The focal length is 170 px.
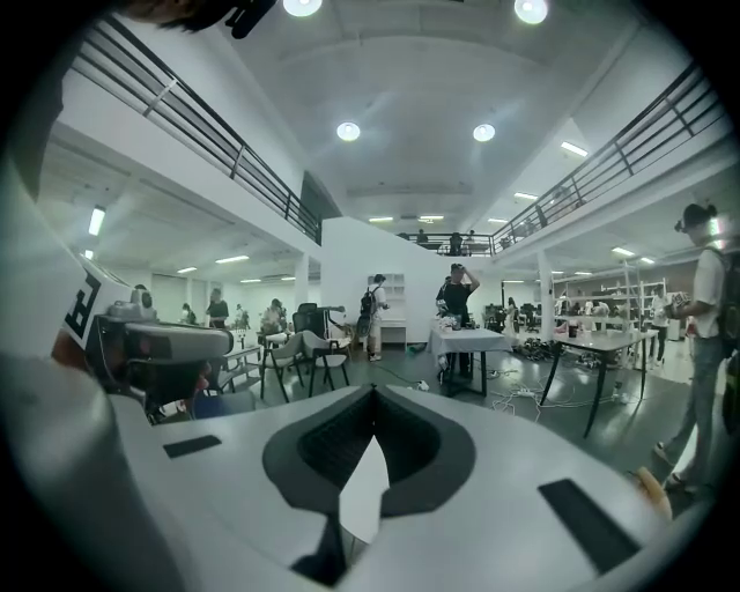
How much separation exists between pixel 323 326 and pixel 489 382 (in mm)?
2875

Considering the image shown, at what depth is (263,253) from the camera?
4.252 metres

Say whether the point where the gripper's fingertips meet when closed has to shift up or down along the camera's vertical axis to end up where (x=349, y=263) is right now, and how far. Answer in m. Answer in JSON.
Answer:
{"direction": "up", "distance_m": 1.012}

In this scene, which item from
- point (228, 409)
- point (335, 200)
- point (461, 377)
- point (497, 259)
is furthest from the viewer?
point (335, 200)

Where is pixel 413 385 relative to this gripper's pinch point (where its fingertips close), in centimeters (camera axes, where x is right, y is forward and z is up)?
(55.3, 212.2, -115.7)

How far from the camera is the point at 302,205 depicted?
4.099 m

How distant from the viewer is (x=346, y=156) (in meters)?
4.801

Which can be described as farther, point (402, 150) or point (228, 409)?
point (402, 150)

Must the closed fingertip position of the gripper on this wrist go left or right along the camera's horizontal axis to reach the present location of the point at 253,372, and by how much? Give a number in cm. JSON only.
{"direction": "left", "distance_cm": 200.0}

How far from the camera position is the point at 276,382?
2217 mm

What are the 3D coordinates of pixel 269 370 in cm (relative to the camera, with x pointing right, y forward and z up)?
(-177.9, 261.2, -124.7)

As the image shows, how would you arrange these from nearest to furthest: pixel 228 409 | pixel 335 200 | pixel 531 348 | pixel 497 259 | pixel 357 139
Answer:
pixel 228 409
pixel 531 348
pixel 357 139
pixel 497 259
pixel 335 200

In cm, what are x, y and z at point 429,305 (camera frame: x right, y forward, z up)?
(147.6, 448.9, -20.9)

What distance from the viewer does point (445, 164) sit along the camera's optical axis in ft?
16.472

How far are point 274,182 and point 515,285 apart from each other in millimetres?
9533

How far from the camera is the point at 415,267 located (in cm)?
452.8

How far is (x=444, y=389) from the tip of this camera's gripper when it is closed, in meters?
2.441

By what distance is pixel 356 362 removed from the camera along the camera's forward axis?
3269 mm

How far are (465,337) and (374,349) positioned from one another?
2.250 meters

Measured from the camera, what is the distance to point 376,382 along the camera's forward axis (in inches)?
93.59

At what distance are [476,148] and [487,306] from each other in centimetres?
599.5

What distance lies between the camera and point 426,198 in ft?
23.358

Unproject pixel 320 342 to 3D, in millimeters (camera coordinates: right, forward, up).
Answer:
(-697, 2209, -593)

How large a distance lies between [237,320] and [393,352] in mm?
5831

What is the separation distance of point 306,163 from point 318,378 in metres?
5.386

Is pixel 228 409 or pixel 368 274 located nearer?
pixel 228 409
